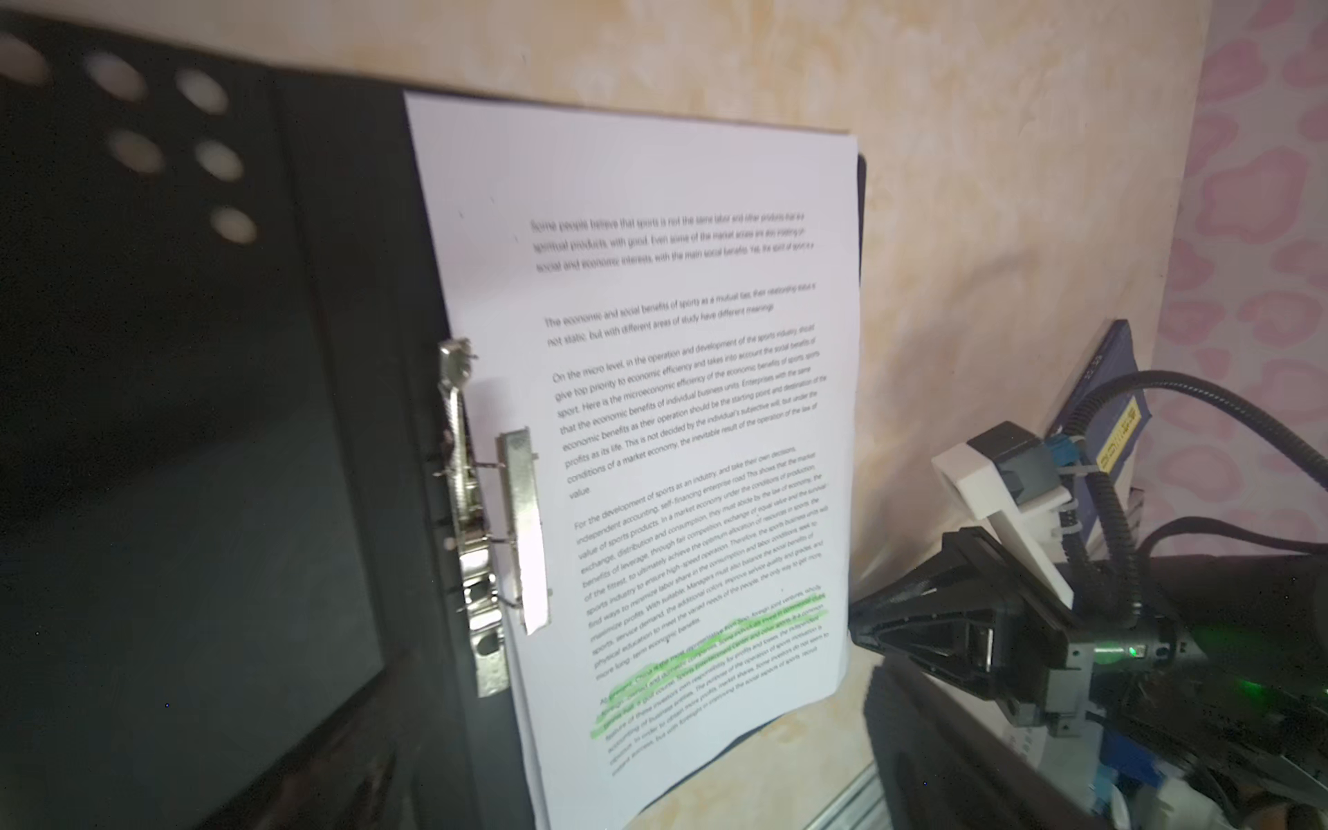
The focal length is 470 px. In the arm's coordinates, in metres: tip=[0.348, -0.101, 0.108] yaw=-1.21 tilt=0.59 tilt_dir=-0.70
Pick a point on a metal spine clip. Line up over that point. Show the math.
Metal spine clip: at (472, 534)
Going straight down, the gripper lands at: (528, 534)
Offset right in the picture ≈ -0.015 m
Offset up in the picture ≈ -0.005 m
Picture right, in the arm's axes = (cos(yaw), sin(yaw)) = (cos(-1.21), sin(-1.21)) = (0.353, -0.936)
Picture up, in the arm's axes = (-sin(yaw), cos(yaw)) = (0.936, 0.353)
Move = offset right × picture right + offset up × picture up = -0.015 × (0.353, -0.936) + (-0.005) × (0.936, 0.353) = (-0.010, 0.012) m
Goal = tip + move = (0.348, -0.101) + (-0.010, 0.012) = (0.338, -0.089) m
Distance to move = √((-0.010)² + 0.012²) = 0.016 m
Already lined up (within 0.02 m)? 0.016 < 0.02, so yes
